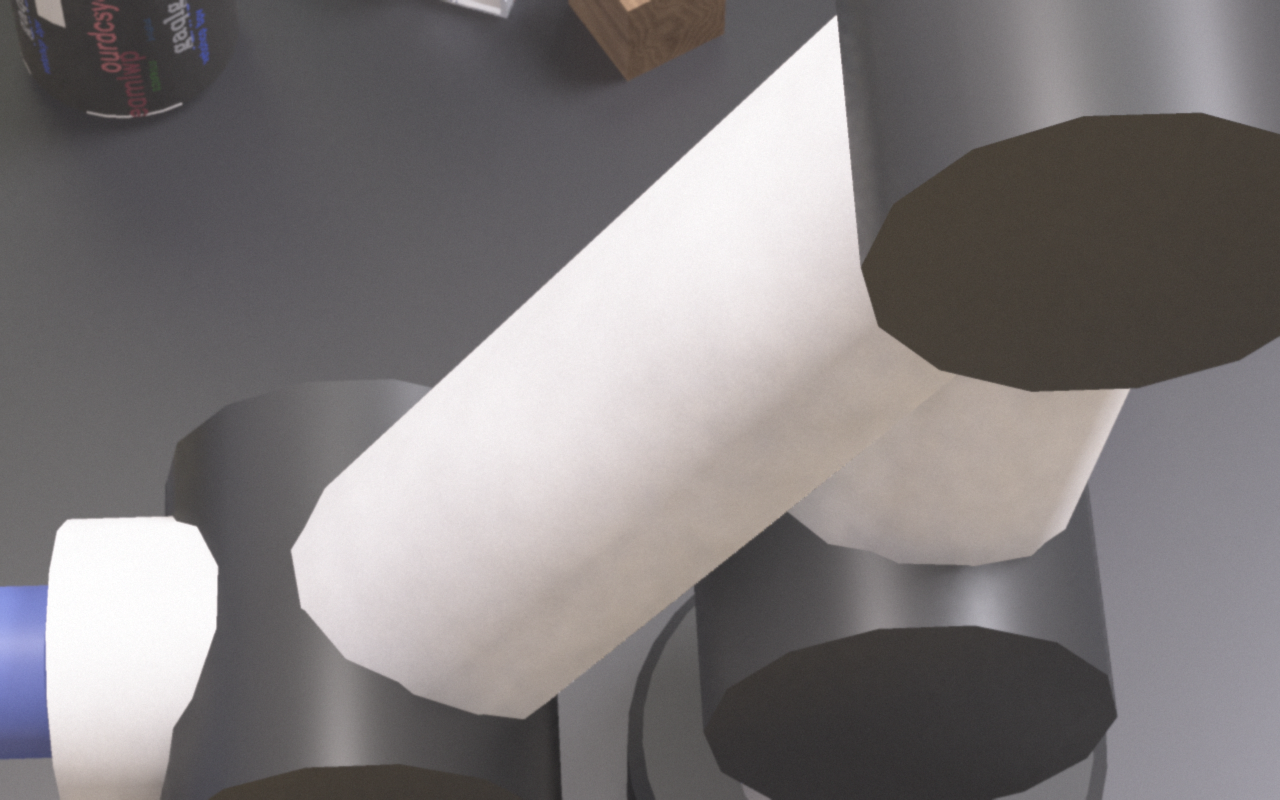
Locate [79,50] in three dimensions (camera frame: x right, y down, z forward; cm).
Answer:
(-16.0, -10.0, 113.3)

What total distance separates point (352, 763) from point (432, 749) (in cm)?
1.9

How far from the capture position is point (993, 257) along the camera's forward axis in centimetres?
74.3

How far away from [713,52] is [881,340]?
0.399 meters

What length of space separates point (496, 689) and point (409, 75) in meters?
0.322

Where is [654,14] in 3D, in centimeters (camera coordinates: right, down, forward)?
(0.4, -11.2, 115.4)

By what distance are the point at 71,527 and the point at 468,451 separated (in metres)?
0.132

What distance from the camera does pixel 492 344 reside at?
874 millimetres

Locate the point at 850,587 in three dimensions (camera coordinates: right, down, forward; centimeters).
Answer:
(4.6, 4.1, 87.3)

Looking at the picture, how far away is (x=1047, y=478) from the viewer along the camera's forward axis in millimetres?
851

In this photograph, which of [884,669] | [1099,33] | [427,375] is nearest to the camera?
[1099,33]

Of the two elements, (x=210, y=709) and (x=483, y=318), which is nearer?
(x=210, y=709)

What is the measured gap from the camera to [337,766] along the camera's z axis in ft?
2.920

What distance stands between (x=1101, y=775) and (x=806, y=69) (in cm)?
29.3

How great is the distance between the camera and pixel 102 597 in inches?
36.48

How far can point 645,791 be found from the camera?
1.013 m

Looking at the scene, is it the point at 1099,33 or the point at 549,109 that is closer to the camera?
the point at 1099,33

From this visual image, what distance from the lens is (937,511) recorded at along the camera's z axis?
855 millimetres

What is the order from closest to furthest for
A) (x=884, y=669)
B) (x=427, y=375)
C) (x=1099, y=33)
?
(x=1099, y=33)
(x=884, y=669)
(x=427, y=375)

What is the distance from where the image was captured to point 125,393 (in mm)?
1115

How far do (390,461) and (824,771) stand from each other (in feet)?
0.417

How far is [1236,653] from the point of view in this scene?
107.3 cm
